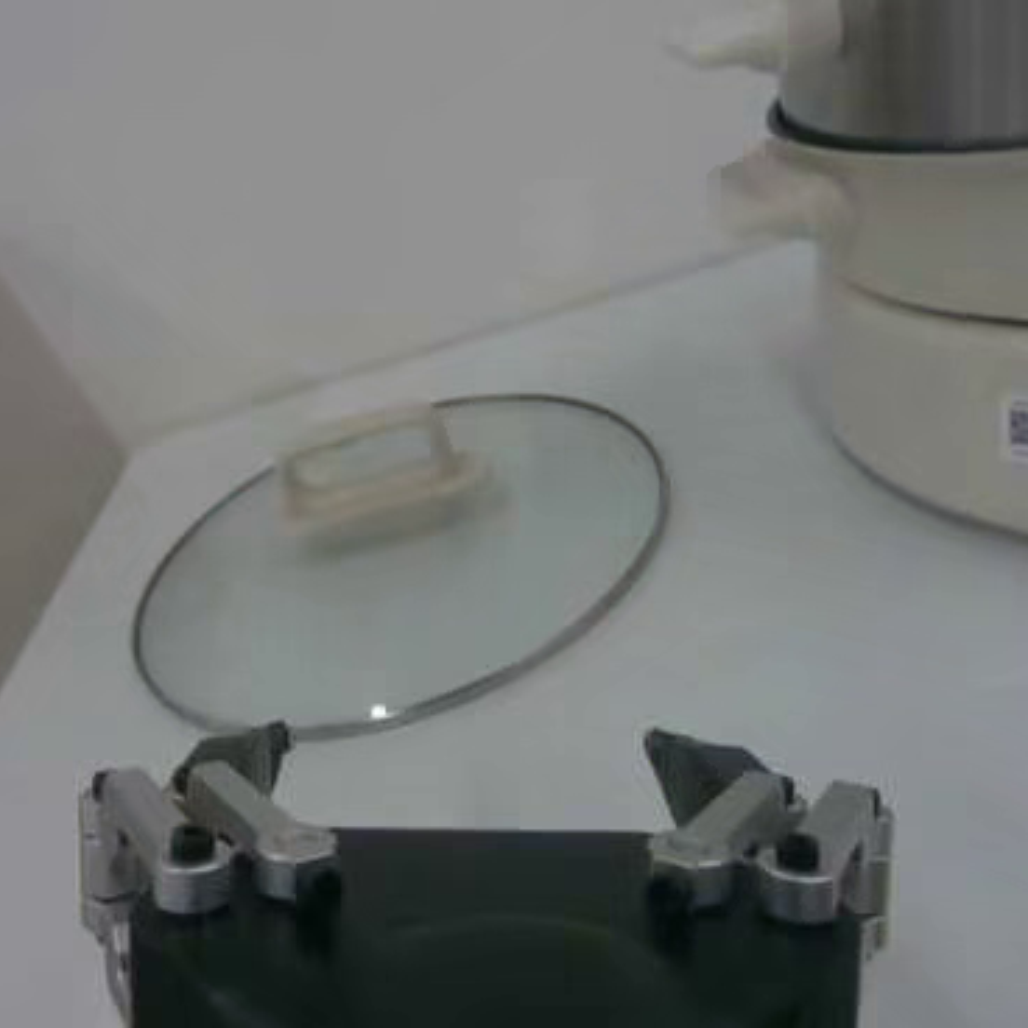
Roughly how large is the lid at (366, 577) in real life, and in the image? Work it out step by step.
True span ≈ 27.2 cm
Edges: (146, 678), (652, 448)
Span in the image = √((652 − 146)² + (678 − 448)²) = 556 px
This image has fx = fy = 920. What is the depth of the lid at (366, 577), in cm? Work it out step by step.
Distance from the camera = focal length × true span / span in the image = 920 × 27.2 / 556 = 45.0 cm
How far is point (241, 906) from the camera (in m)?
0.14
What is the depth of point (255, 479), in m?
0.58
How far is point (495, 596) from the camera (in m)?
0.41
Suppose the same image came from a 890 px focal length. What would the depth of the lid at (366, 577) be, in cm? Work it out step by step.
Distance from the camera = focal length × true span / span in the image = 890 × 27.2 / 556 = 43.5 cm
